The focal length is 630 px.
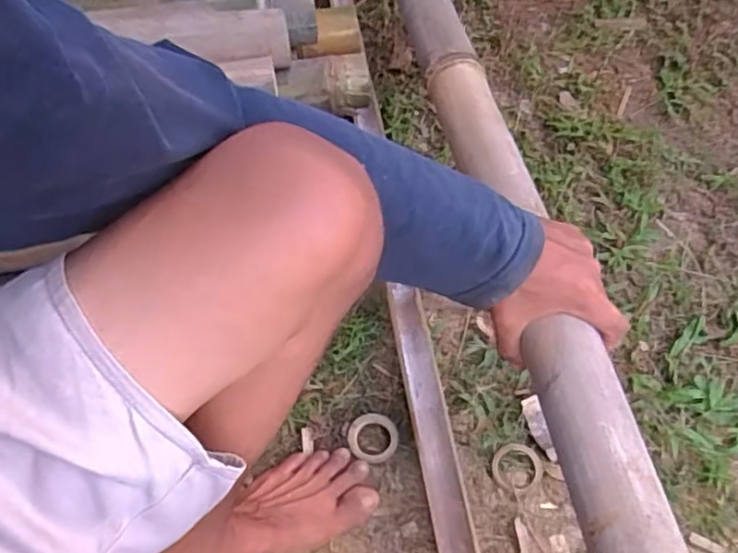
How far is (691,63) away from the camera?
100.6 centimetres

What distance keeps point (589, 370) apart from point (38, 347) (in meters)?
0.384

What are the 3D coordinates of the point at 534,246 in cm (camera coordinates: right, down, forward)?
(13.2, -2.4, 50.2)

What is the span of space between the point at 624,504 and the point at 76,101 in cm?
41.7

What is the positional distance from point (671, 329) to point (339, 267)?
57.3 centimetres

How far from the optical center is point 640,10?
1.072m

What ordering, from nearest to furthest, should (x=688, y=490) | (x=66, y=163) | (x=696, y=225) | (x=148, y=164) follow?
(x=66, y=163) → (x=148, y=164) → (x=688, y=490) → (x=696, y=225)

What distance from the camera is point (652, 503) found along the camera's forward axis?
43.4 centimetres

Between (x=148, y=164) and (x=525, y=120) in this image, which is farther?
(x=525, y=120)

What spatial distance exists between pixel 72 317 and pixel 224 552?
0.308m

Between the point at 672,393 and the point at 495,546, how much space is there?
0.889 feet

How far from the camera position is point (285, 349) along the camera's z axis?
385mm

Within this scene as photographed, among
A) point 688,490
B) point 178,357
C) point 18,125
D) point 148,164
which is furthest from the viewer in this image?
point 688,490

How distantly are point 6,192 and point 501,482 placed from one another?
56.5cm

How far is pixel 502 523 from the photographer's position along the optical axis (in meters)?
0.657

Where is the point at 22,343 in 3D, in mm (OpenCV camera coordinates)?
(-194, 37, 352)

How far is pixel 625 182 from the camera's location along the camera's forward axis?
2.845 feet

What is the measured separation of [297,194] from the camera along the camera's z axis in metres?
0.324

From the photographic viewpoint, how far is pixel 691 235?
840 mm

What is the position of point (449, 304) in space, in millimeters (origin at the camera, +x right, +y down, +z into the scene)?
(104, 36, 811)

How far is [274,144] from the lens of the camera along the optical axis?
348mm

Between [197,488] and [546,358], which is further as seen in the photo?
[546,358]

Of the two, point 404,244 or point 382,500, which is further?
point 382,500
